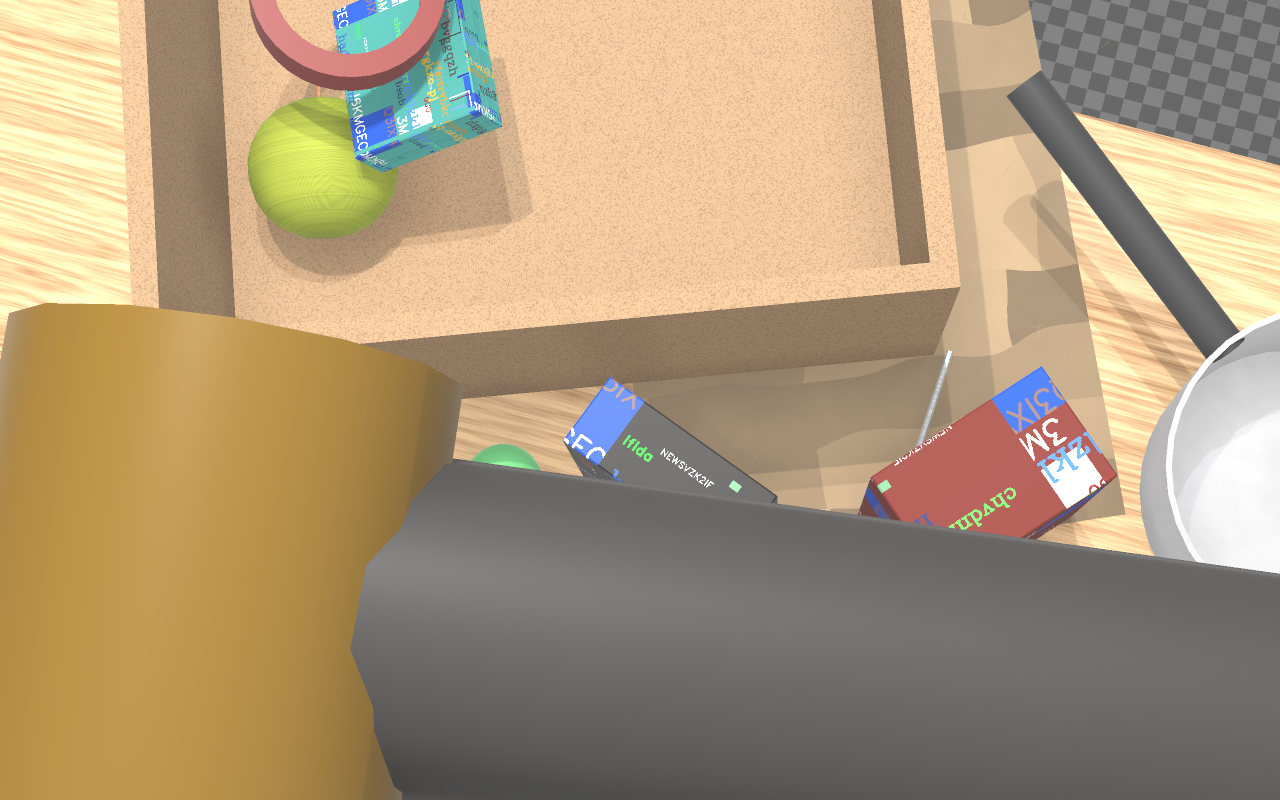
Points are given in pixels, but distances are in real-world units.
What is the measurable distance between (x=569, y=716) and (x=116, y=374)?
0.12 meters

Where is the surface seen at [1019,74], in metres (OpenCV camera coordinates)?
(0.214, -0.183, 1.259)

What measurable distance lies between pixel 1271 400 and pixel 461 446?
44.4 centimetres

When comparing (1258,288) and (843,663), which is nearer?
(843,663)

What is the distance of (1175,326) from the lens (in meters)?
1.23

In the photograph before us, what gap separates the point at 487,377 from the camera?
3.901ft

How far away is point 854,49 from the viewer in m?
1.26

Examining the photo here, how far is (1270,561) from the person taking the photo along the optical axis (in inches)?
47.31

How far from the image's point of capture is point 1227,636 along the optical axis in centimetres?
50.3

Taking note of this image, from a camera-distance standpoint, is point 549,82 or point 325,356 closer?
point 325,356

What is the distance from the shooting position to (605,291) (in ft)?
4.09

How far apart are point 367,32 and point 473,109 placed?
0.08 meters

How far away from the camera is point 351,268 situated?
125.8 cm

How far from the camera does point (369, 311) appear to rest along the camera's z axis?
1253 mm

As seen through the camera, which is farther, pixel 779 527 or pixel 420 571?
pixel 779 527

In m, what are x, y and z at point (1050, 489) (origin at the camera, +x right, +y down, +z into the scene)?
(0.194, 0.042, 1.054)

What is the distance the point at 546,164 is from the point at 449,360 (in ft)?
0.57
